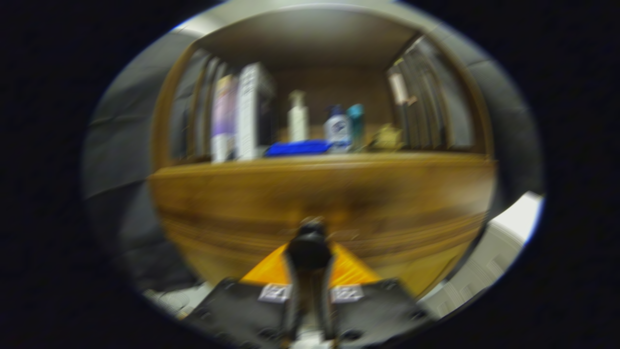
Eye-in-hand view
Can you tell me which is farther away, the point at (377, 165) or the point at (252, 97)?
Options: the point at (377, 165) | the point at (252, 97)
the point at (252, 97)
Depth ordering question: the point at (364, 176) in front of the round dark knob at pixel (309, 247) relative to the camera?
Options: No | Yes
No
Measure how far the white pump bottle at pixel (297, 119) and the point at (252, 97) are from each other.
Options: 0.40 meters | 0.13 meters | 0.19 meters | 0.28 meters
0.13 meters
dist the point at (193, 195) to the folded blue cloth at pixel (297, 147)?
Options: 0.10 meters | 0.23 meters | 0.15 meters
0.23 meters
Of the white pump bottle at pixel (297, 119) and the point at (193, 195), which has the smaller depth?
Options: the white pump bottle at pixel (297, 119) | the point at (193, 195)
the point at (193, 195)
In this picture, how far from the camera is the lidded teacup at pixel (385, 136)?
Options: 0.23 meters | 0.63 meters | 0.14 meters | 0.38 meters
0.38 meters
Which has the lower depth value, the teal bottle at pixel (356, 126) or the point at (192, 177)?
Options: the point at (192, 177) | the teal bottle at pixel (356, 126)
the point at (192, 177)
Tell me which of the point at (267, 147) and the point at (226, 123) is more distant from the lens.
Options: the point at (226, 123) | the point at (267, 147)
the point at (267, 147)
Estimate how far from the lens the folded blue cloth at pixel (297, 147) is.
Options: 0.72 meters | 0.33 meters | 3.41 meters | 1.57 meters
0.33 meters
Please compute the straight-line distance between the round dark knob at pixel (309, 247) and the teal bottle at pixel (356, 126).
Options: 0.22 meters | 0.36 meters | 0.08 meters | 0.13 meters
0.36 meters
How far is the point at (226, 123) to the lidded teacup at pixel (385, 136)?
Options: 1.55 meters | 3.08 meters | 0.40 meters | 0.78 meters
0.40 meters
